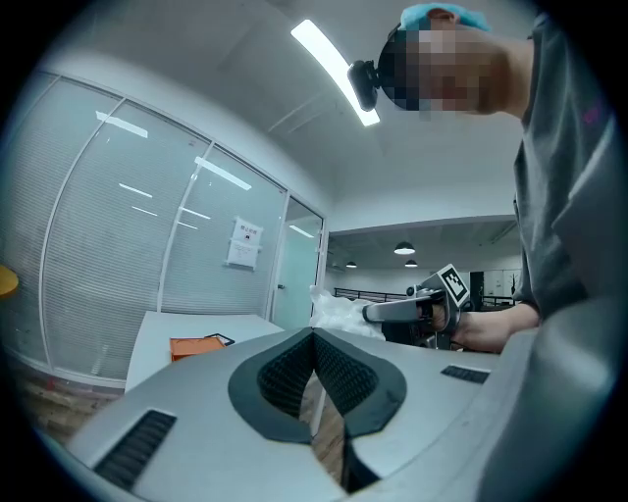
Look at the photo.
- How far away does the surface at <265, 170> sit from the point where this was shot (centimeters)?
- 164.8 cm
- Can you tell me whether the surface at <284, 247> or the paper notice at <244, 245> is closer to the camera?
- the paper notice at <244, 245>
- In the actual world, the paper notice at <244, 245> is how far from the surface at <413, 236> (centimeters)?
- 532.5 cm
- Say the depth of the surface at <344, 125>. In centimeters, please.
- 196.0 cm
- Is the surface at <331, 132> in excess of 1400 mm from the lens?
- yes
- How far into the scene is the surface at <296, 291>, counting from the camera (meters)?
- 2.131 m
